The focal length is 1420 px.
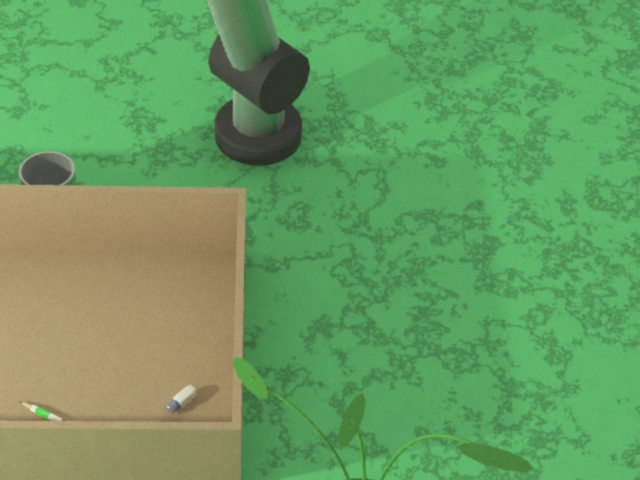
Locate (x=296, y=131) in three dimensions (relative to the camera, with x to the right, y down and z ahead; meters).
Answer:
(-0.035, -0.163, 2.131)

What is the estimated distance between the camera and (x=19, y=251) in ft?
6.511

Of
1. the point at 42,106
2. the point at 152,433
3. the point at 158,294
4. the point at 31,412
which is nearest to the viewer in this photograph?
the point at 152,433

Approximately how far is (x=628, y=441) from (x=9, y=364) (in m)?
0.802

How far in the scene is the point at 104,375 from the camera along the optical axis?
184.1 cm

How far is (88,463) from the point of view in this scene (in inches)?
66.57

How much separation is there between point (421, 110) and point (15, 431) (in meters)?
0.887

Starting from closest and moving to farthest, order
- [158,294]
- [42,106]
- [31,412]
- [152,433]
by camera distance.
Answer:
[152,433], [31,412], [158,294], [42,106]

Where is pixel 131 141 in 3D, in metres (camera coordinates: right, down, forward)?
(-0.286, -0.149, 2.153)

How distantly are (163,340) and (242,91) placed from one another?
0.393 meters

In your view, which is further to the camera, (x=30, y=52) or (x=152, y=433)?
(x=30, y=52)

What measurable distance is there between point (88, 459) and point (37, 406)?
153 millimetres

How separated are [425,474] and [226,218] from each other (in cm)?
45.4

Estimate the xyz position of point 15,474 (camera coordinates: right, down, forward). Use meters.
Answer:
(-0.365, 0.281, 1.704)

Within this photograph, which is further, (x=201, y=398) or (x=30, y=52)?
(x=30, y=52)

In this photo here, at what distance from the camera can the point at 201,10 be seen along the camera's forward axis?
7.811 ft

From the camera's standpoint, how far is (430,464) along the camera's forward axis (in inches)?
69.67

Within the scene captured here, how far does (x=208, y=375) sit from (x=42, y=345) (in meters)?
0.225

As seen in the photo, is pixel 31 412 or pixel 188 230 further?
pixel 188 230

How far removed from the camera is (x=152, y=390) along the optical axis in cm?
182.7

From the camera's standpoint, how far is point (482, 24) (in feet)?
7.826

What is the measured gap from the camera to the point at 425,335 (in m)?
1.913

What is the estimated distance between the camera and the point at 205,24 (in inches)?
92.73
